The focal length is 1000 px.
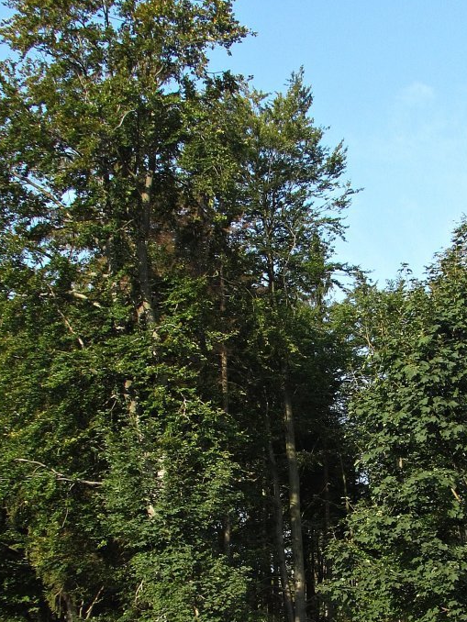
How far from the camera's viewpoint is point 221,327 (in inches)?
1051

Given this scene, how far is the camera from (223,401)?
26102 mm

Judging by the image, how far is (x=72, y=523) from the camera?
23426mm

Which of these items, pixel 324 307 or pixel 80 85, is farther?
pixel 324 307

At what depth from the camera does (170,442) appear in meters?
21.0

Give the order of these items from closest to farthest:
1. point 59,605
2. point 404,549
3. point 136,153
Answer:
point 404,549 → point 136,153 → point 59,605

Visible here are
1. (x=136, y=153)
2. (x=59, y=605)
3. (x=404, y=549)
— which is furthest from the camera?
(x=59, y=605)

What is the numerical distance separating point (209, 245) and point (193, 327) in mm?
3892

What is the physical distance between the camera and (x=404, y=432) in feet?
65.3

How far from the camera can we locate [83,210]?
946 inches

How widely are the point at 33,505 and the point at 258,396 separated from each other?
25.7 ft

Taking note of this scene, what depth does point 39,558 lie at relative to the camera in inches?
968

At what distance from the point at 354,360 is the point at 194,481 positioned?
8985 mm

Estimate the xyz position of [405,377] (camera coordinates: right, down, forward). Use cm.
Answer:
(349, 134, 2019)

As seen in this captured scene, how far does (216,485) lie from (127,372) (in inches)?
133

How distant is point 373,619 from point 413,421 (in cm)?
401

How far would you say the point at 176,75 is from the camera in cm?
2576

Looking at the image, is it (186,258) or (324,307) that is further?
(324,307)

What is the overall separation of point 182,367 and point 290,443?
17.3ft

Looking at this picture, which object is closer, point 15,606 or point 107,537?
point 107,537

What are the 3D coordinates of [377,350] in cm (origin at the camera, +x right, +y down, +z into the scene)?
(344, 95, 2387)

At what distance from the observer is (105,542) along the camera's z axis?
23208 millimetres

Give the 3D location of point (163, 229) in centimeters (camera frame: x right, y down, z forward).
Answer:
(-168, -195, 2565)
